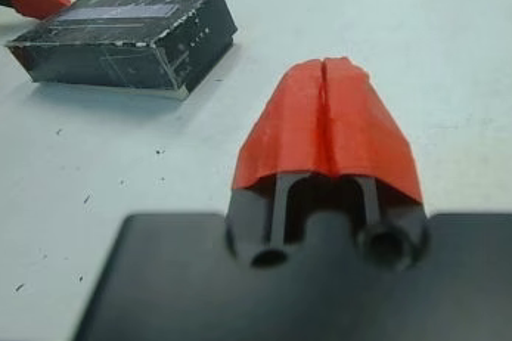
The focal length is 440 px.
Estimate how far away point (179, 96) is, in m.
0.204
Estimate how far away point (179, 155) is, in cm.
17.9
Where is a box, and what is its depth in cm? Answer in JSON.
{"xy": [157, 42], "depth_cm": 18.5}
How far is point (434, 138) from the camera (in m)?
0.154
